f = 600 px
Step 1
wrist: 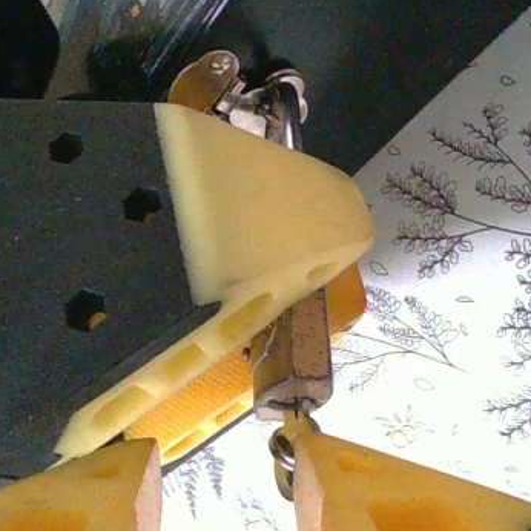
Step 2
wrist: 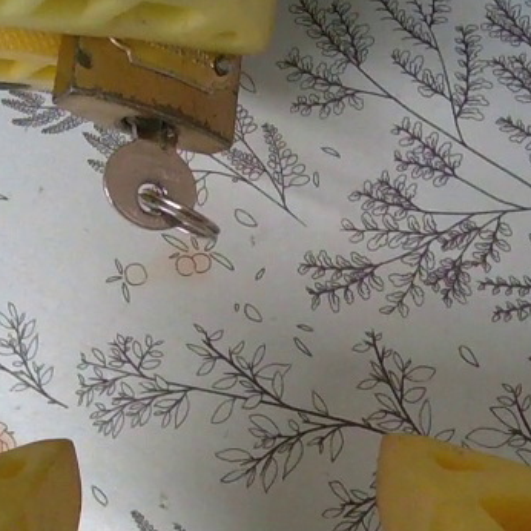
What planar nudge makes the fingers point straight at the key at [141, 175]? Move 1.5 cm left and 3.7 cm up.
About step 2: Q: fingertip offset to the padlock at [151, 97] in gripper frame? To get to the padlock at [151, 97]: 1.2 cm left, 5.2 cm up and 2.4 cm forward.
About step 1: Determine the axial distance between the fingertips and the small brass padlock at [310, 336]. It's 1.5 cm.
